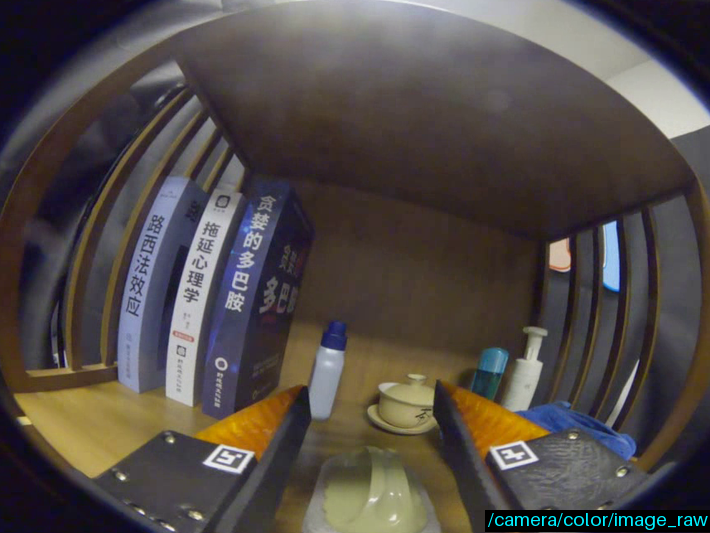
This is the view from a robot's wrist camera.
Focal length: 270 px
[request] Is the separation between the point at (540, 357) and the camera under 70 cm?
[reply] Yes
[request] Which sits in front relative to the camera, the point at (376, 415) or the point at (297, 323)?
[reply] The point at (376, 415)
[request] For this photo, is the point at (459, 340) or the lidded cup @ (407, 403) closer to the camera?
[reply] The lidded cup @ (407, 403)
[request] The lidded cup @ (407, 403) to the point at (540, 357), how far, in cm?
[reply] 26.4 cm
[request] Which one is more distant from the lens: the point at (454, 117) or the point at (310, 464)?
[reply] The point at (454, 117)
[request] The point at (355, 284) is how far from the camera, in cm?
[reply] 41.7 cm
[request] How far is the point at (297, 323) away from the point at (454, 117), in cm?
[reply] 37.9 cm
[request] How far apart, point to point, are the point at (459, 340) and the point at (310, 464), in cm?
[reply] 31.7 cm
